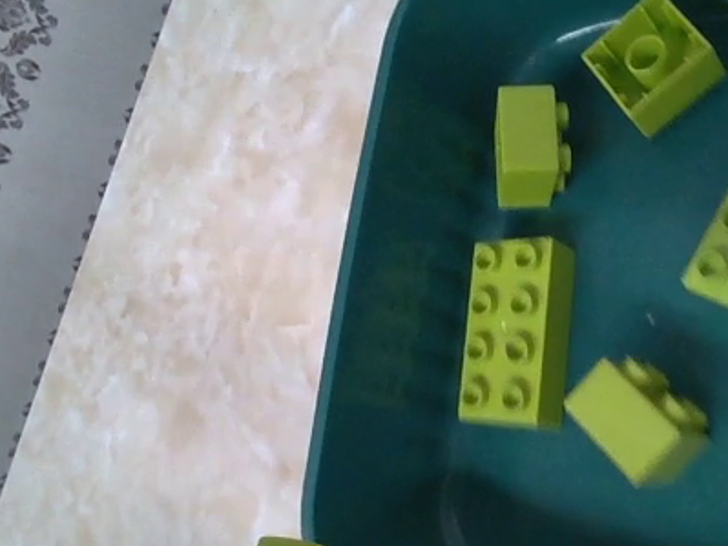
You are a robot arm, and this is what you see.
The lime-green brick at (655, 64) is approximately 1.3 inches in width.
The lime-green brick at (655, 64) appears at a camera distance of 9.0 inches.
